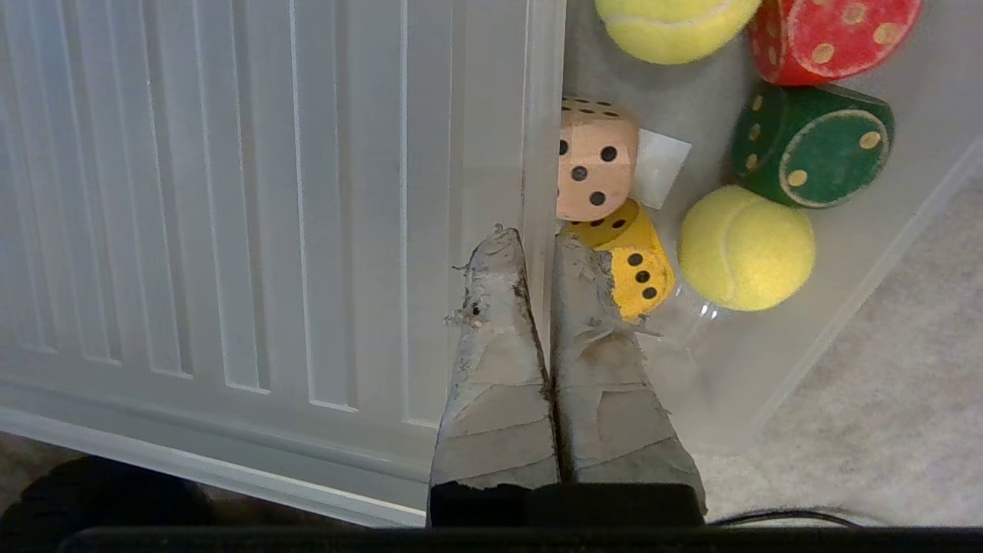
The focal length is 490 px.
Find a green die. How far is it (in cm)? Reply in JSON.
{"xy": [810, 147], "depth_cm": 21.5}
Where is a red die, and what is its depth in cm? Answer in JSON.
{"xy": [834, 35], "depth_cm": 19.2}
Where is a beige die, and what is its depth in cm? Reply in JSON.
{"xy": [594, 157], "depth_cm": 22.6}
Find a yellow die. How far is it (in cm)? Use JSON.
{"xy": [642, 269], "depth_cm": 25.3}
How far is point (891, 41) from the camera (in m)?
0.19
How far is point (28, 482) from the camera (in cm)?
48.7
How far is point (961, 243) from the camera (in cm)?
29.7
